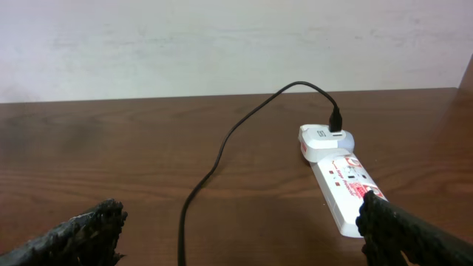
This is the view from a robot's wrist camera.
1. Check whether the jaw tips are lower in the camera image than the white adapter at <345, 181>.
Yes.
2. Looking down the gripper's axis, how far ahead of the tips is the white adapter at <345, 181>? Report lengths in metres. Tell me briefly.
0.177 m or so.
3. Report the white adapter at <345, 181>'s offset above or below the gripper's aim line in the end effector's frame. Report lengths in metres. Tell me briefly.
Move 0.110 m down.
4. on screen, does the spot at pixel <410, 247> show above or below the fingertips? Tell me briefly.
The spot at pixel <410, 247> appears below the fingertips in the photo.
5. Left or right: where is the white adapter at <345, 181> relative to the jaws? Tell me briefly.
My answer: right.
